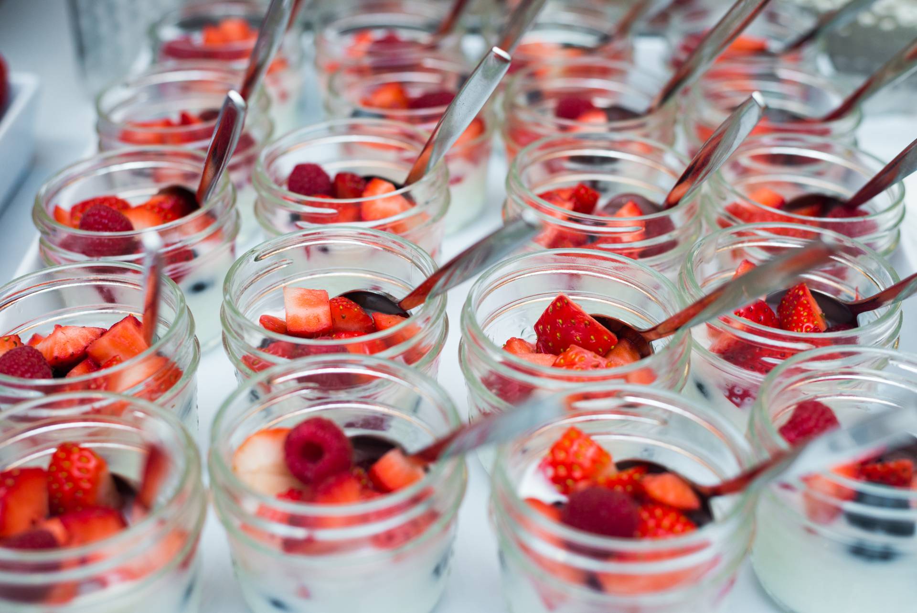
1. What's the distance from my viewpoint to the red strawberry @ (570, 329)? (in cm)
46.4 centimetres
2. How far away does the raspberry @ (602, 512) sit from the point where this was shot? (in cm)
38.5 centimetres
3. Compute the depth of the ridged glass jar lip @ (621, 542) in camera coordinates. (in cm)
36.8 centimetres
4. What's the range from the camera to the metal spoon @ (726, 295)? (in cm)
43.9 centimetres
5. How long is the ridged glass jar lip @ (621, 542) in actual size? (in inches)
2.9 inches
